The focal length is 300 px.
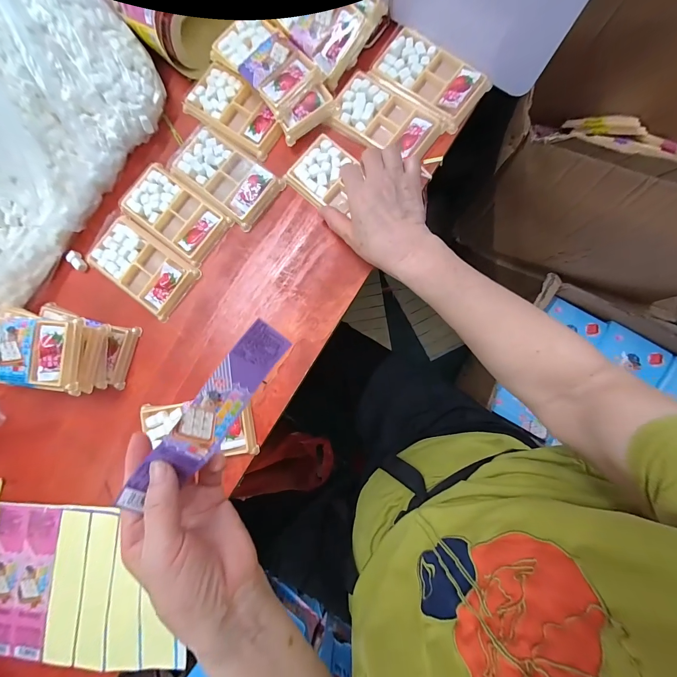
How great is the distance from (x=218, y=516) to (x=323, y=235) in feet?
1.036

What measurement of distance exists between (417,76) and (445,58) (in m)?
0.042

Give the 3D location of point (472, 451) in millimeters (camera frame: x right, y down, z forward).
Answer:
(167, 141, 379)

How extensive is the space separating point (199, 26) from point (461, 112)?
357mm

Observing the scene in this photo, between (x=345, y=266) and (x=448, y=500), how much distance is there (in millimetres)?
282

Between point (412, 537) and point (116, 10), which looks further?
point (116, 10)

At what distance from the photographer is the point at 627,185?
42.8 centimetres

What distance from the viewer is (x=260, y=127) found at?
15.32 inches

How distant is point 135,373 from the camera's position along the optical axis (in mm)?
388

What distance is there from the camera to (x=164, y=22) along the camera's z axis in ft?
1.185

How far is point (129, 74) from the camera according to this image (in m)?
0.370

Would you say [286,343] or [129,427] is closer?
[286,343]

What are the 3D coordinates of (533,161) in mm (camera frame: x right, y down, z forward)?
(283, -258, 442)

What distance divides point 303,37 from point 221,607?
57.5cm

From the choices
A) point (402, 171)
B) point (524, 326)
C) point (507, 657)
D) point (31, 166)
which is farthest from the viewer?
point (31, 166)

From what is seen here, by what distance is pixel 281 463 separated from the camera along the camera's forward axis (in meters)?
0.579

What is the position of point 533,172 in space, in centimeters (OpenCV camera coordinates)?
(29.4, -25.1, 45.8)

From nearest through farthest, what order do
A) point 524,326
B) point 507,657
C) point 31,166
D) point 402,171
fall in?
point 507,657 → point 524,326 → point 402,171 → point 31,166

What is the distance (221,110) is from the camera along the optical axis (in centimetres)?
39.7

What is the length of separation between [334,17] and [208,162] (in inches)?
8.85

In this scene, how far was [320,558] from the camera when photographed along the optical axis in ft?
1.682

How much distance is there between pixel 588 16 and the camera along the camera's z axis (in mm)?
536

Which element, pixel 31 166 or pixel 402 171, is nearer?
pixel 402 171
